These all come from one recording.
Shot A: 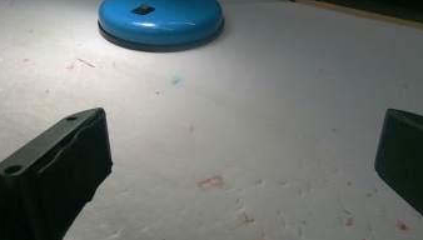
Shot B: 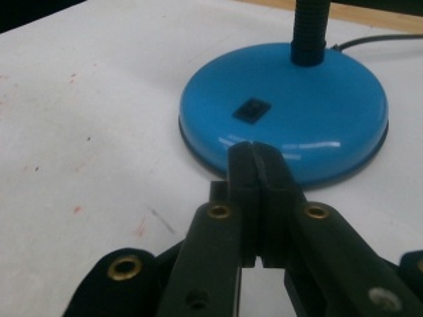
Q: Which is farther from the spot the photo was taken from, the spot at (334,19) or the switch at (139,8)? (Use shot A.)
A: I'd go with the spot at (334,19).
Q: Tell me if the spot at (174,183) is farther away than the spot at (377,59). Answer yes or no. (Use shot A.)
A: no
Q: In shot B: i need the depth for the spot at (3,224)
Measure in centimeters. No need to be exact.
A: Estimated at 17 cm.
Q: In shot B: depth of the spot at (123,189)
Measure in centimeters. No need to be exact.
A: Its depth is about 18 cm.
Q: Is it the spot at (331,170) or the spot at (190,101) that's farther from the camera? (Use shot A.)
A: The spot at (190,101), I'd say.
